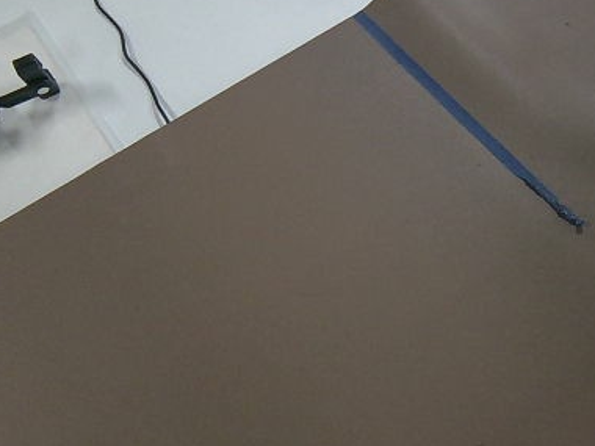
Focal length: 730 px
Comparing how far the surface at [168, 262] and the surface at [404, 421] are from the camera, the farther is the surface at [168, 262].
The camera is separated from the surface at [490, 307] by 0.455 metres.
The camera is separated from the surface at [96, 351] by 0.482 metres.
